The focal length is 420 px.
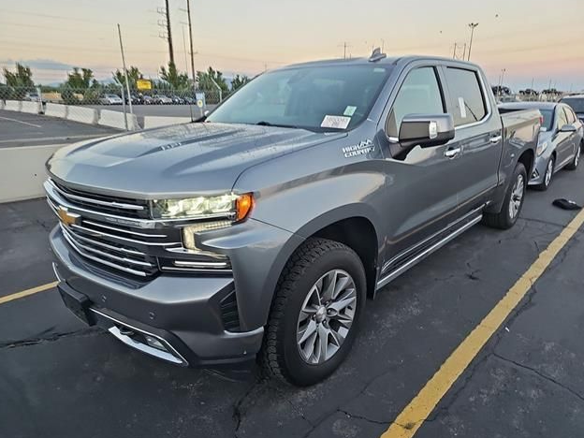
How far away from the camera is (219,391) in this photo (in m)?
2.55

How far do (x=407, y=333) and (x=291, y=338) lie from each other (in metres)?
1.24

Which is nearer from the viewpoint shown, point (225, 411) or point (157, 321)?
point (157, 321)

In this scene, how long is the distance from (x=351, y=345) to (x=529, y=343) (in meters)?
1.31

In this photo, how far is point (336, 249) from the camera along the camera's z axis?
7.88 ft

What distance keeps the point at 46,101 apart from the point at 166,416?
27556 mm

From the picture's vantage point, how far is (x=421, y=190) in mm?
3095

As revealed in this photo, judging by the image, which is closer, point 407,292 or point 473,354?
point 473,354

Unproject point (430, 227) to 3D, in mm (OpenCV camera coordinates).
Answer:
(1118, 72, 3371)

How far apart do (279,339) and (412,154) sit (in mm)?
1589

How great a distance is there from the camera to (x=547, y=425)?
2.25 m

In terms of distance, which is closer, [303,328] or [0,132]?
[303,328]

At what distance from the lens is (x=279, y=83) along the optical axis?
3.58m

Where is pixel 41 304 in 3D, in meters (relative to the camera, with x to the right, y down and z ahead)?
(-2.11, 0.72, 3.51)

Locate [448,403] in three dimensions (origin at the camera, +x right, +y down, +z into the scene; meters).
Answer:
(0.91, 1.07, 2.42)

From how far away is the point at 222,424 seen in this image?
7.52ft

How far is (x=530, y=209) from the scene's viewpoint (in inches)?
254

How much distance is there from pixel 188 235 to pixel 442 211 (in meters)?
2.35

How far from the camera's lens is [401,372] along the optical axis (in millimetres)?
2686

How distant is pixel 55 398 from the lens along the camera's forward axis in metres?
2.47

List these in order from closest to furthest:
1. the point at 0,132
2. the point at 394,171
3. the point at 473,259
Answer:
the point at 394,171, the point at 473,259, the point at 0,132

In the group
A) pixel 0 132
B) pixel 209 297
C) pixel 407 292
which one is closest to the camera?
pixel 209 297

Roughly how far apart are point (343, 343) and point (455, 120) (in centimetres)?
223
